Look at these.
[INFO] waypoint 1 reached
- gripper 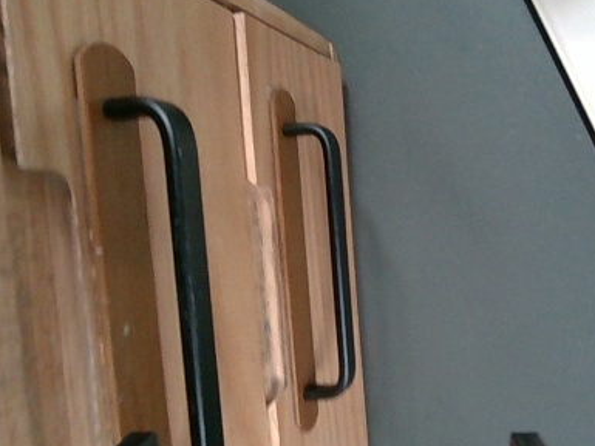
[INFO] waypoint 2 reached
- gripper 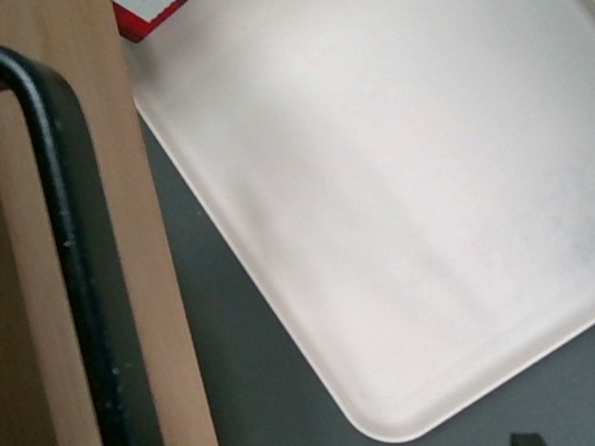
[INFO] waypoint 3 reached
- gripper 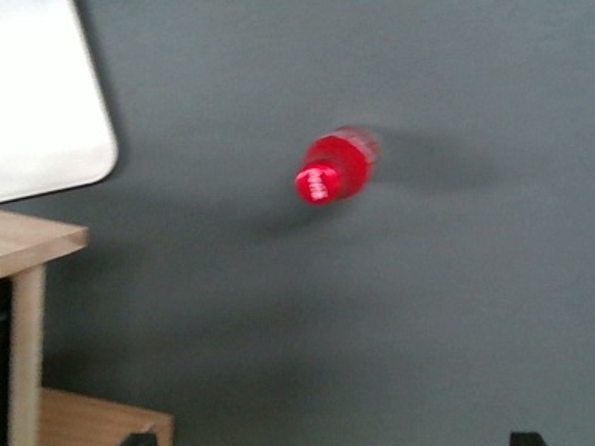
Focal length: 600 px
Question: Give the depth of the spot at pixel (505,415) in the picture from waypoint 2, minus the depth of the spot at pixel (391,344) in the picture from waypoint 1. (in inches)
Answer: -5.0 inches

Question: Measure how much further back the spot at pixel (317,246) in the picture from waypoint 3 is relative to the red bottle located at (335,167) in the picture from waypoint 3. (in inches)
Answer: about 8.0 inches

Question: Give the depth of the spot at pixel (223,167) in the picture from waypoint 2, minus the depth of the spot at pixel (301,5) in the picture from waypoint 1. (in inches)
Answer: -3.5 inches

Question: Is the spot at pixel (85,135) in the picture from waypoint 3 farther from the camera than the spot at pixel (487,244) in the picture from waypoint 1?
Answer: yep

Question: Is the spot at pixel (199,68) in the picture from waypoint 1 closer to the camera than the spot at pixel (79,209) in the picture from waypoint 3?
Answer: yep

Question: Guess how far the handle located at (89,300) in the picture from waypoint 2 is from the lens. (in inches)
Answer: about 4.6 inches

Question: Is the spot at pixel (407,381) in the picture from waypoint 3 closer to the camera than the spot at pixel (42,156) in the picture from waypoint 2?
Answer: nope

